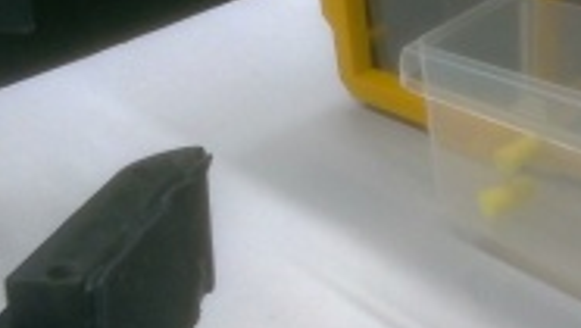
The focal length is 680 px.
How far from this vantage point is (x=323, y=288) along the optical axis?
0.971 ft

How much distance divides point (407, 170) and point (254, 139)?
0.328ft

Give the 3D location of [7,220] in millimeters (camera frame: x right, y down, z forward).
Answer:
(-147, 29, 384)

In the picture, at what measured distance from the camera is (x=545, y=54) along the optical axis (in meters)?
0.278

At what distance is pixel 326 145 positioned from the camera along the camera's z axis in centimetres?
39.1

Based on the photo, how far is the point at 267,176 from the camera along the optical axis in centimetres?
37.5

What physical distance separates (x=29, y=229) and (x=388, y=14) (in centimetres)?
22.3

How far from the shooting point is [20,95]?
0.514 m

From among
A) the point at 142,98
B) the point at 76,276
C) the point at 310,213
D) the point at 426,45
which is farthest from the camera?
the point at 142,98

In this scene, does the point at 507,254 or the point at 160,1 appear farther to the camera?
the point at 160,1

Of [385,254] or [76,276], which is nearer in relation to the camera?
[76,276]

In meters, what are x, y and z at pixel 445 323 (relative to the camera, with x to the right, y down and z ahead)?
(0.062, 0.063, 0.266)

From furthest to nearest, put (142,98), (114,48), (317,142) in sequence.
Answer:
(114,48), (142,98), (317,142)

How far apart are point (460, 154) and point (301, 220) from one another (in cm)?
10.6

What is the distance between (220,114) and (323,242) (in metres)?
0.151

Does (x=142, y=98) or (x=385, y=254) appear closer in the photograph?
(x=385, y=254)

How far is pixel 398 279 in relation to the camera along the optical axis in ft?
0.958

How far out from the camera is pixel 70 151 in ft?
1.426

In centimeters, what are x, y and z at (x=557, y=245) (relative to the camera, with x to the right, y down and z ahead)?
(9.7, 3.0, 23.8)

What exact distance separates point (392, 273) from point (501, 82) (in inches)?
4.59

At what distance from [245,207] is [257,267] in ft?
0.156

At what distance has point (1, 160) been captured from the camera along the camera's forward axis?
43.9 centimetres

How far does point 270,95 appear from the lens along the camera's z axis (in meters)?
0.454
